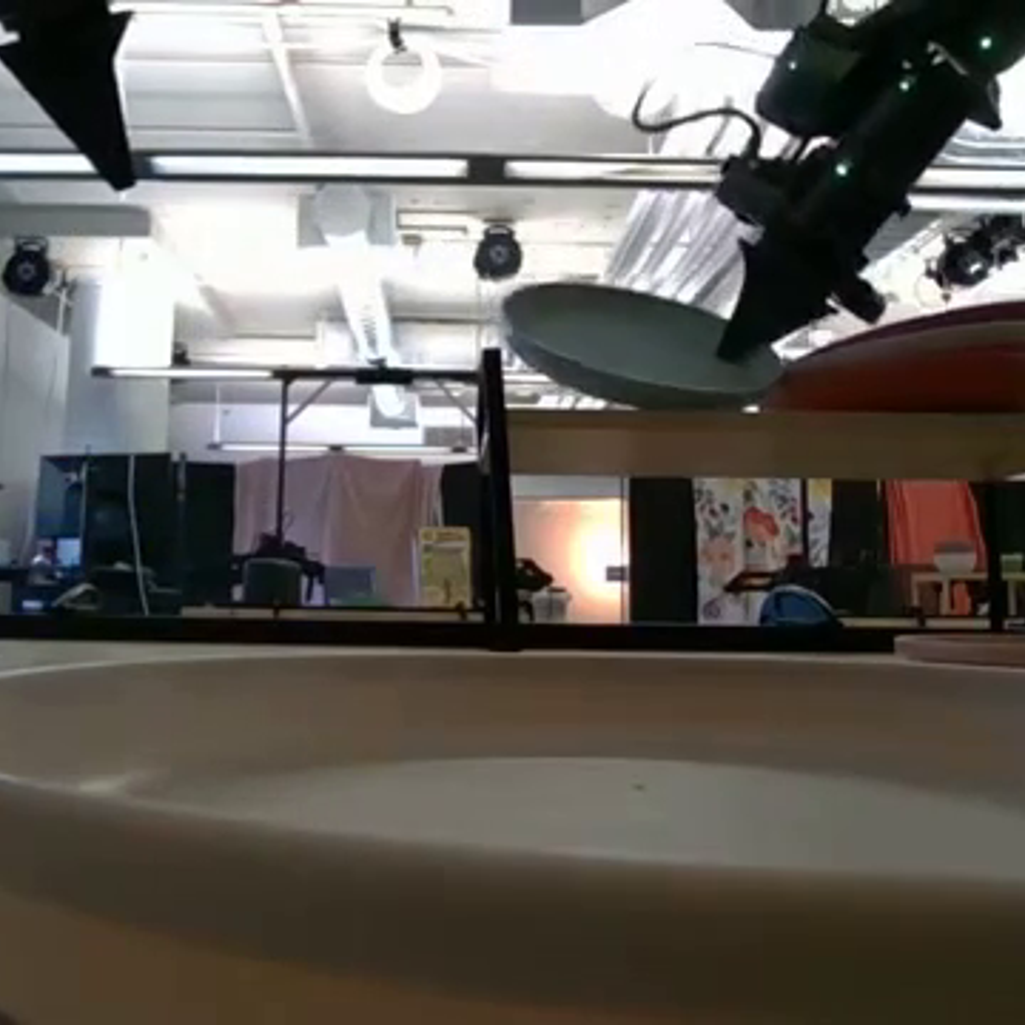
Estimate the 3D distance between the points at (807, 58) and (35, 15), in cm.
49.1
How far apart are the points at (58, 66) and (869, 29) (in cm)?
48.3
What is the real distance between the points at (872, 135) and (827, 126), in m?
0.056
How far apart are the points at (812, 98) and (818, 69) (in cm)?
1.8
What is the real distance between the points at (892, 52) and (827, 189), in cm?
9.5
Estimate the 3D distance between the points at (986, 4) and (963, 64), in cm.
4.8
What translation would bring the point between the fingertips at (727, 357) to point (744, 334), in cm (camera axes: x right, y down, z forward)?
0.7, -1.3, -1.6
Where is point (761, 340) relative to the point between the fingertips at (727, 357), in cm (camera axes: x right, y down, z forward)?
1.8, -0.9, -1.8
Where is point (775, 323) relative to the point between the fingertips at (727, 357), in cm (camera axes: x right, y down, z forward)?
2.4, -1.8, -2.9
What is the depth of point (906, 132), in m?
0.576
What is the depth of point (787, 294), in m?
0.611
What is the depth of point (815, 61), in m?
0.621
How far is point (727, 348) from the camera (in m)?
0.652
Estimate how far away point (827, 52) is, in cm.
61.9
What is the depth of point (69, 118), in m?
0.417
